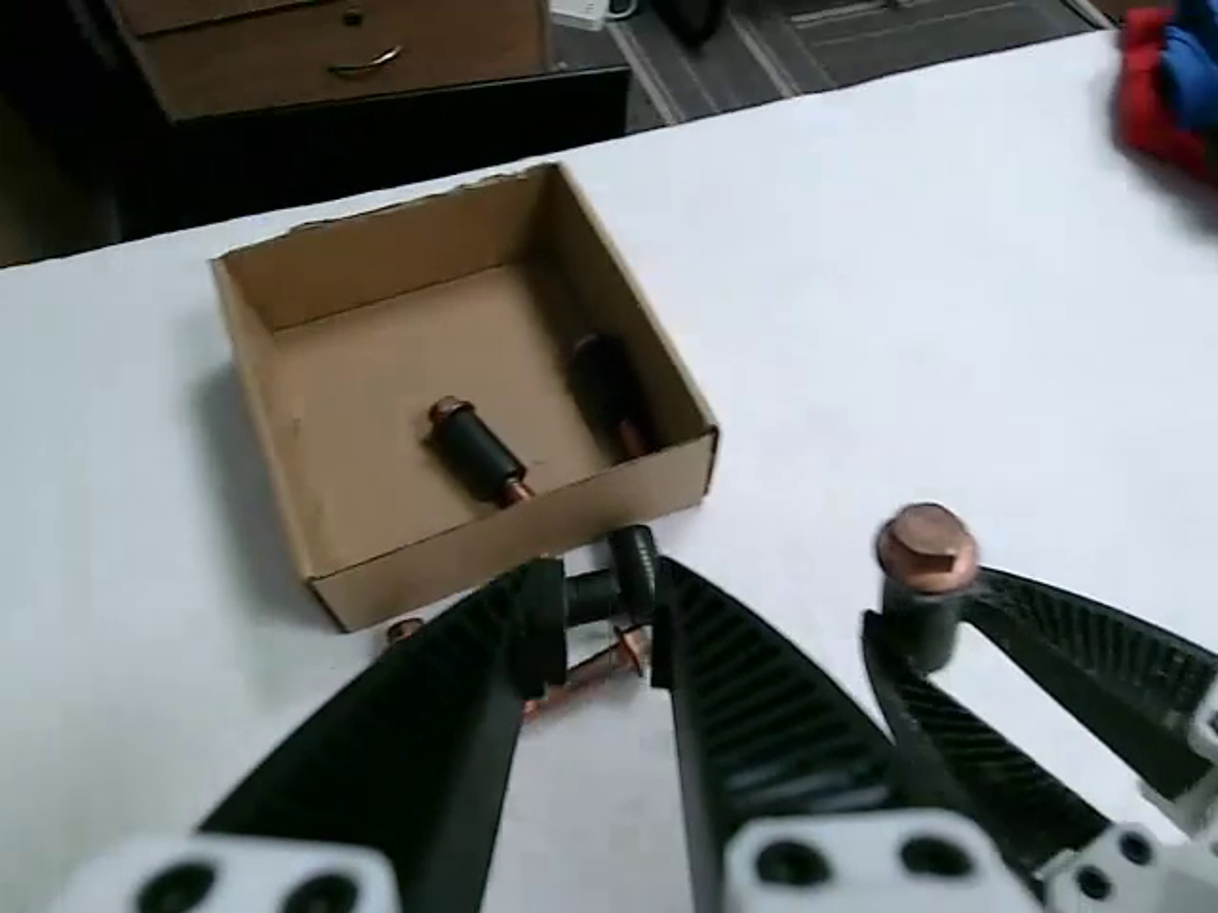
### To centre the copper bolt at pixel <923, 546> by trimming the frame, which side should I trim, left or right?
left

### To reach the copper bolt at pixel <923, 546> from the image centre, should the gripper move away from or towards the image's left edge?
away from

